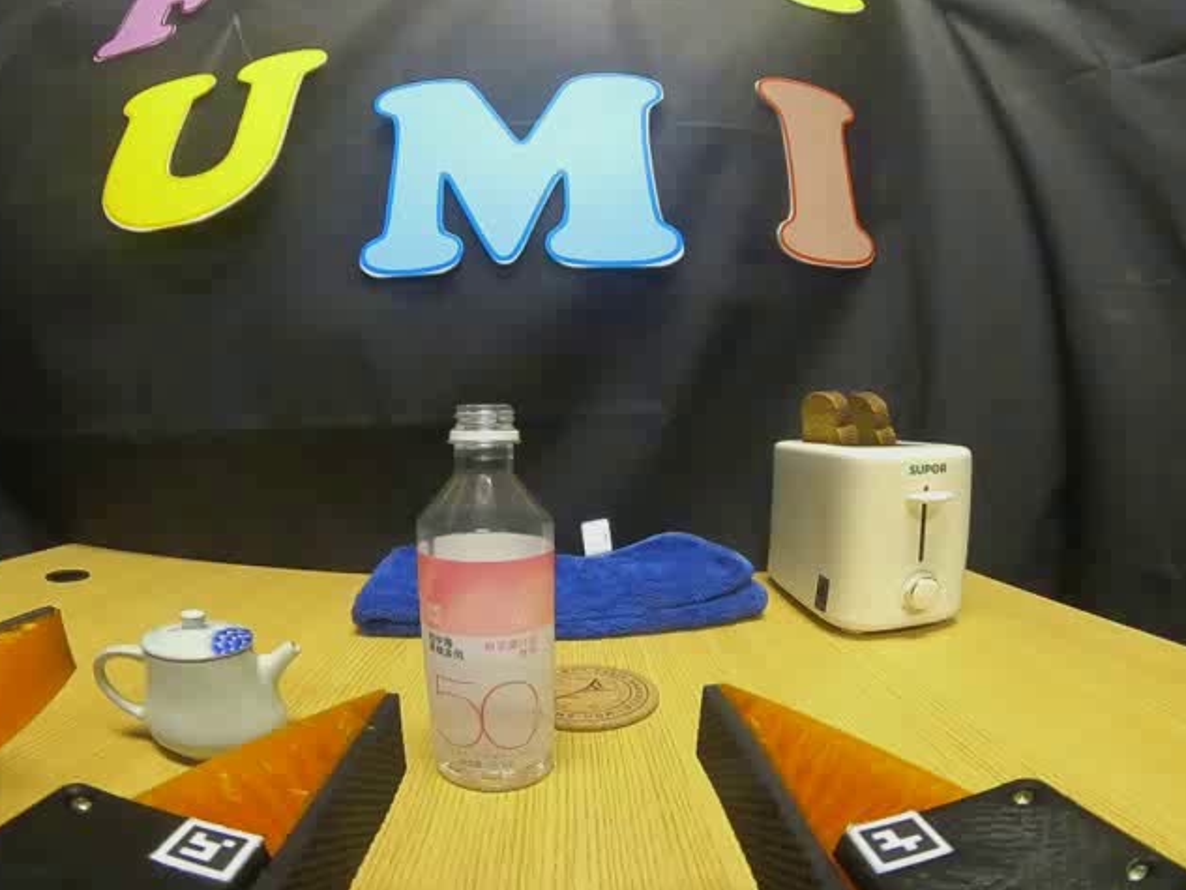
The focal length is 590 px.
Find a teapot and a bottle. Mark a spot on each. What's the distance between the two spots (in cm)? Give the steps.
Teapot: at (212, 697), depth ≈ 22.7 cm
Bottle: at (488, 538), depth ≈ 22.5 cm
Gap across the image ≈ 16.7 cm
Depth gap = 22.7 − 22.5 = 0.2 cm
Total distance = √(gap across the image² + depth gap²) = √(16.7² + 0.2²) = 16.7 cm
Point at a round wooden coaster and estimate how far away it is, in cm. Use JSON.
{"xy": [604, 694], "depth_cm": 33.3}
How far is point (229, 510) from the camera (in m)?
0.646
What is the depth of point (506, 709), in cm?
22.8
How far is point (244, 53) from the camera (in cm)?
59.6
